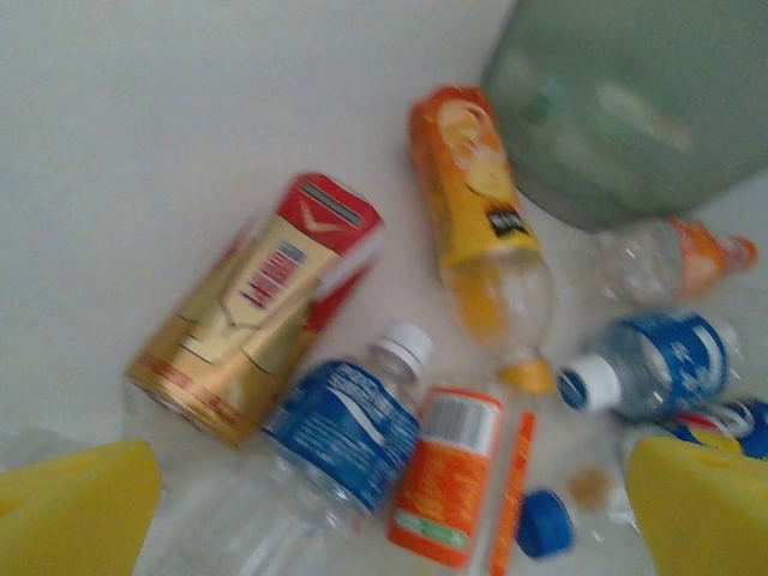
The red-and-gold bottle at (257, 305) sits 137 mm from the gripper's fingertips.
The scene depth at the loose blue cap at (546, 525) is 226 mm.
The in-plane displacement between the gripper axis and the loose blue cap at (546, 525) amounts to 76 mm to the right and 129 mm down.
Measured against the claw, the orange juice bottle at (480, 204) lies right.
The sideways correction needed to align the end effector with the blue-labelled bottle at (342, 438) is 20 mm to the left.
Only counting the approach direction, the blue-labelled bottle at (342, 438) is forward of the fingertip plane by 86 mm.
